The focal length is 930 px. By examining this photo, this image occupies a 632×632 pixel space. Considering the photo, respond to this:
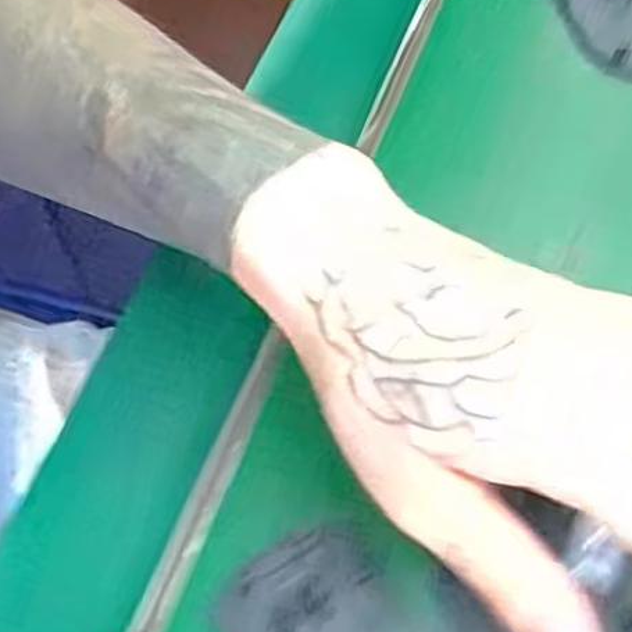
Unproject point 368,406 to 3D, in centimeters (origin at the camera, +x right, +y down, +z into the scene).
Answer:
(1.4, 2.3, 24.3)

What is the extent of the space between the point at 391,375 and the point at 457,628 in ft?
0.30

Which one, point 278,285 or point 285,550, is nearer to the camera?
point 278,285

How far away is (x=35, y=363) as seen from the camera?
0.45m

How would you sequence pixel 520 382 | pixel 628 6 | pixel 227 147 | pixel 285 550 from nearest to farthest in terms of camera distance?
pixel 520 382 → pixel 227 147 → pixel 285 550 → pixel 628 6

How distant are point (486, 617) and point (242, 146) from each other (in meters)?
0.16

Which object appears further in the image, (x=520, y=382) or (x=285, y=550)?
(x=285, y=550)

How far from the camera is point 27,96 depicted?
28.5 cm

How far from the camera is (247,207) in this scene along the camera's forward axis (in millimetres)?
256

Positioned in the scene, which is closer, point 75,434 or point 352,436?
point 352,436

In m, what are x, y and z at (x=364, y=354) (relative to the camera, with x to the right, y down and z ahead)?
(0.013, 0.010, 0.243)

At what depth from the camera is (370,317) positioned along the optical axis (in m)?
0.24

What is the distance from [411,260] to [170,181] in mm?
74

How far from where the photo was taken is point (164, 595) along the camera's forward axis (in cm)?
28.8

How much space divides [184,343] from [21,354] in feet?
0.59

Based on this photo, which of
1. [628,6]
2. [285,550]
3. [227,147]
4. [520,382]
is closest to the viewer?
[520,382]

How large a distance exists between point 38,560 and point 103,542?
20mm

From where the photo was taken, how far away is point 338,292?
0.25 metres

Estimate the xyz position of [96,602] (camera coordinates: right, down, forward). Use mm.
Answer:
(-66, 86, 282)

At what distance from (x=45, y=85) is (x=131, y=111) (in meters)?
0.03

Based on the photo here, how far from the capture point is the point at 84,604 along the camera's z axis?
11.07 inches

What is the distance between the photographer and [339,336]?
0.25 m

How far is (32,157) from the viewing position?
29.6 centimetres
